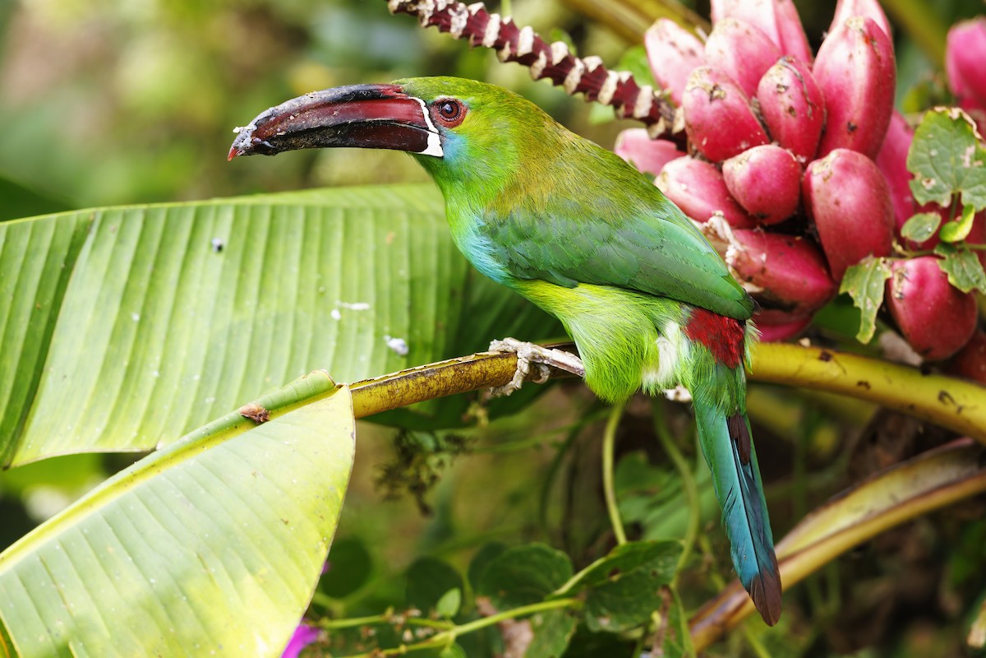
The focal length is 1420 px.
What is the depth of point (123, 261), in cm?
67.2
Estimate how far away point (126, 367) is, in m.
0.655
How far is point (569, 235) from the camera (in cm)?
65.8
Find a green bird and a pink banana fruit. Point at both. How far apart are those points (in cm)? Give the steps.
Green bird: pixel (572, 258), depth ≈ 65.6 cm
Pink banana fruit: pixel (856, 85), depth ≈ 64.6 cm
Offset across the image ≈ 15.0 cm
Depth offset = 65.6 − 64.6 = 1.0 cm
Total distance = √(offset across the image² + depth offset²) = √(15.0² + 1.0²) = 15.0 cm
